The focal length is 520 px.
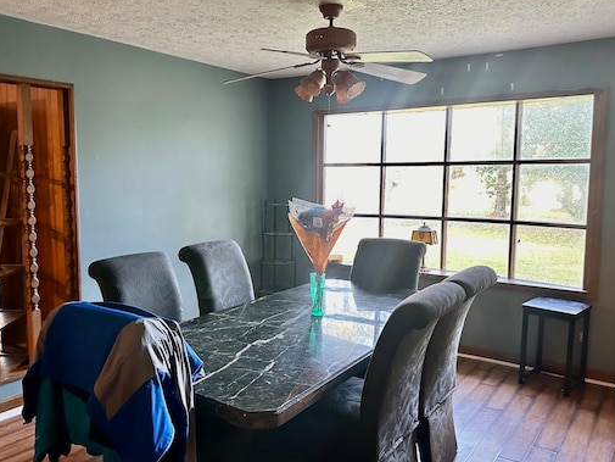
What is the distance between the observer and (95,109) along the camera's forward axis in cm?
359

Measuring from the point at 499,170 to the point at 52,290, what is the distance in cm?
353

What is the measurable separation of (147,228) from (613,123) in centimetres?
347

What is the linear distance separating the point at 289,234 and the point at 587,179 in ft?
8.70

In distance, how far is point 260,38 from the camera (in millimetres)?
3588

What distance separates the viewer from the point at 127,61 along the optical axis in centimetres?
377

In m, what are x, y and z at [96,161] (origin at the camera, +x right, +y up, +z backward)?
(-1.49, 0.49, -3.62)

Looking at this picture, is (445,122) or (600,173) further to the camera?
(445,122)

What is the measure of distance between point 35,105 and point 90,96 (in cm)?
41

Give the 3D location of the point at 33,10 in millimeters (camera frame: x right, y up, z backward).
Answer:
(-1586, 1276, -2934)

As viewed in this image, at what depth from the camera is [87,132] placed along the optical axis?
3541 millimetres

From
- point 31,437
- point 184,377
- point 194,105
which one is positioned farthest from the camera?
point 194,105

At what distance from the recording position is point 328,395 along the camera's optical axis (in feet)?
7.51

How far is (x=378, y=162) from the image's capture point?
4809 mm

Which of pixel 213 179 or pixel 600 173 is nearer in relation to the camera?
pixel 600 173

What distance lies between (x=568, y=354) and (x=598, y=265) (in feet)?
2.31

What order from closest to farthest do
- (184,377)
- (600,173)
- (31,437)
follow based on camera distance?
(184,377)
(31,437)
(600,173)

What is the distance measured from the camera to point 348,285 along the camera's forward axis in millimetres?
3554

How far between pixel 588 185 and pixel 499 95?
3.05 ft

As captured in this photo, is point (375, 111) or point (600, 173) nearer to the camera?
point (600, 173)

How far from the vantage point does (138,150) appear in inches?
154

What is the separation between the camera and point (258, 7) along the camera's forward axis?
2914 mm

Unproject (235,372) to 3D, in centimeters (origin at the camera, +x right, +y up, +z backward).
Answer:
(-28, -54, -197)
